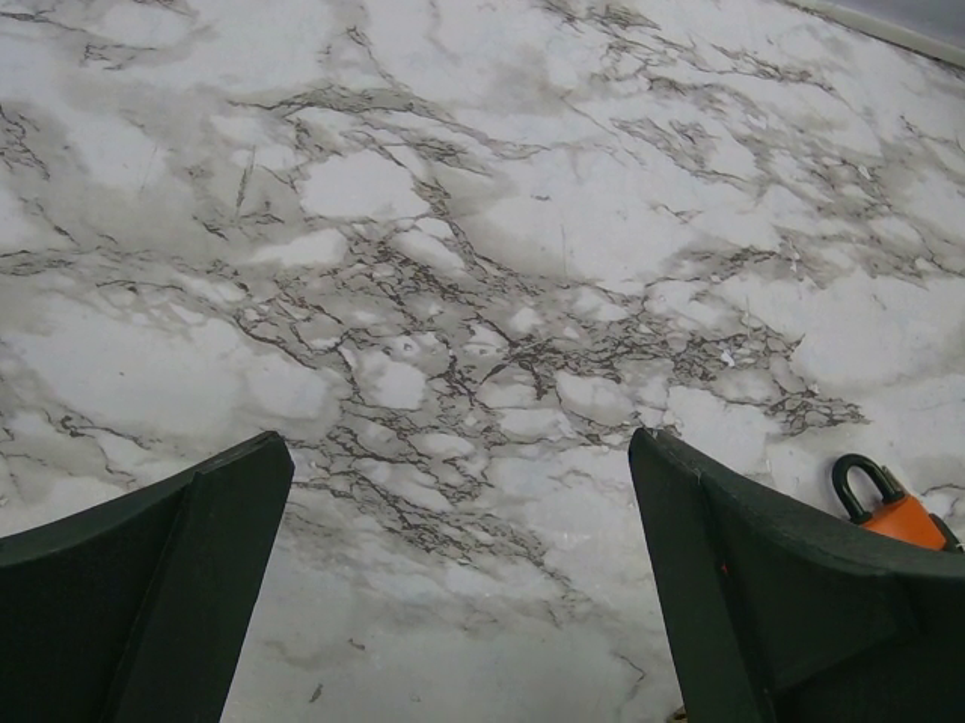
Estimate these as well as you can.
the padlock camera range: 0.28 meters
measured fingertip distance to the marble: 0.15 meters
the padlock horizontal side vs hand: Right
